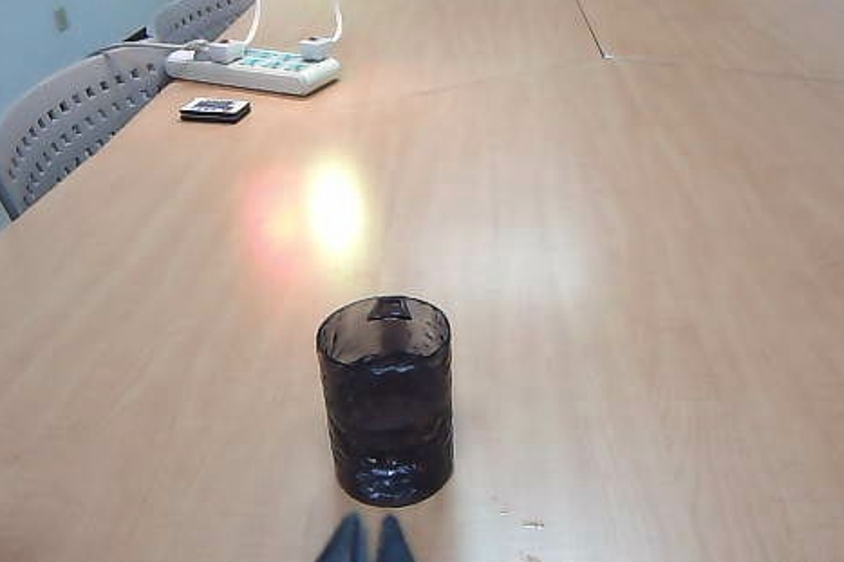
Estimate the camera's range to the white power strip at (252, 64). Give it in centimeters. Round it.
126
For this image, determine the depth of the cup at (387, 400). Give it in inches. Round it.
18
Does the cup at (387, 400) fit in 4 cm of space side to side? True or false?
False.
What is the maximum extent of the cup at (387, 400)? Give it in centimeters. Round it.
12
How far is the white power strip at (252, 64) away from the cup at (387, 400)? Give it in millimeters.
919
